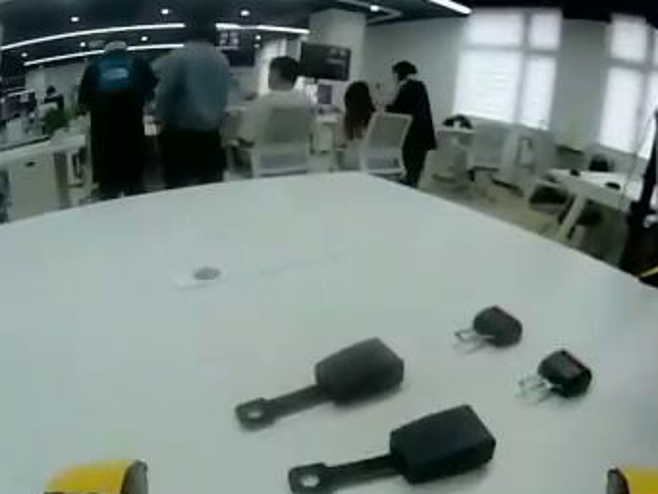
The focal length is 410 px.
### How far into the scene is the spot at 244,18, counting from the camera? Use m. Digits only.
6.1

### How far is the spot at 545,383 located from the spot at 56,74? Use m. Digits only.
7.0

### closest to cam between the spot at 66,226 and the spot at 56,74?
spot at 66,226

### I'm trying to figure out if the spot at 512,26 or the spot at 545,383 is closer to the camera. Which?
spot at 545,383

